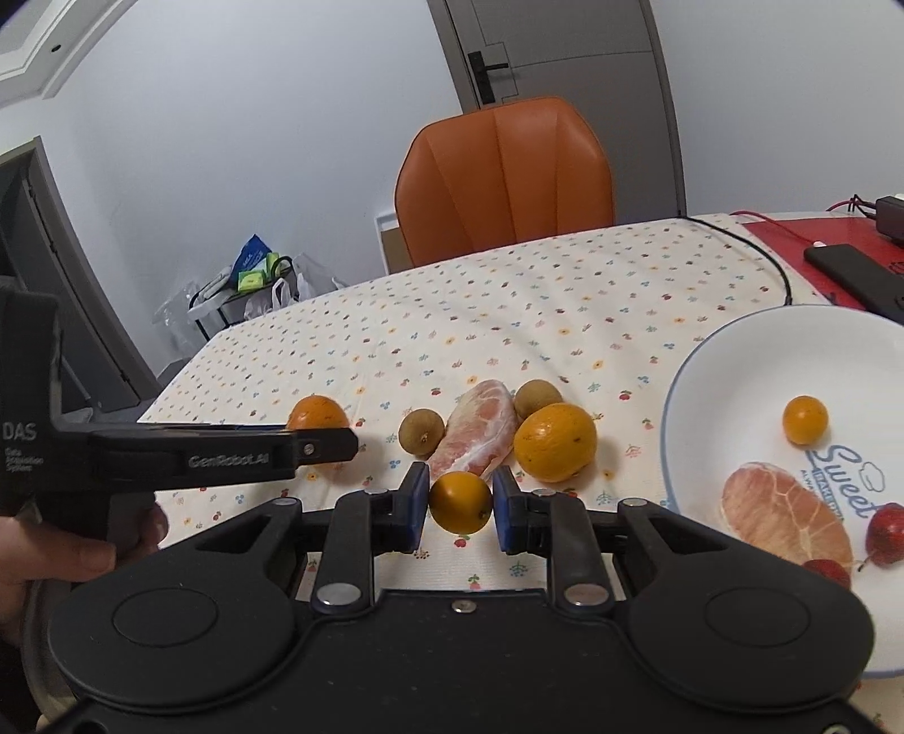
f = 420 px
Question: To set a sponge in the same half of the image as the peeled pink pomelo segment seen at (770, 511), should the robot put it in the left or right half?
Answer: right

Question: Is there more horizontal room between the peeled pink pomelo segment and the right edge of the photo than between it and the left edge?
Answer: no

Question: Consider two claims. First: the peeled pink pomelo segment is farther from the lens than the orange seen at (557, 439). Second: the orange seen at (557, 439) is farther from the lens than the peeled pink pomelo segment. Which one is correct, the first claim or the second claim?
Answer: the second claim

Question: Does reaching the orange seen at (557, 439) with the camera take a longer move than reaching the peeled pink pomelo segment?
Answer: yes

